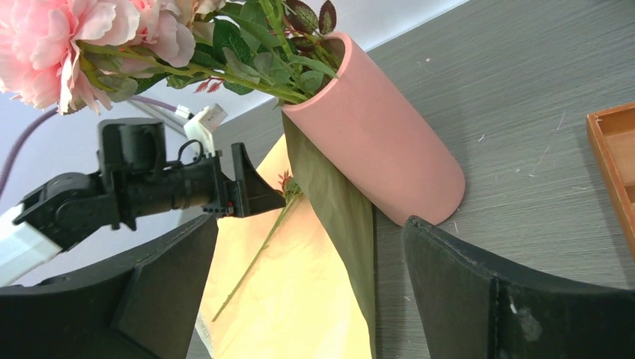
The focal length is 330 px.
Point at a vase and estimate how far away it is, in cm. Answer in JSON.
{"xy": [360, 121], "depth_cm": 29.2}
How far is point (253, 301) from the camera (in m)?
0.59
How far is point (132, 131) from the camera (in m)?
0.36
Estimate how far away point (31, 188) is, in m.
0.71
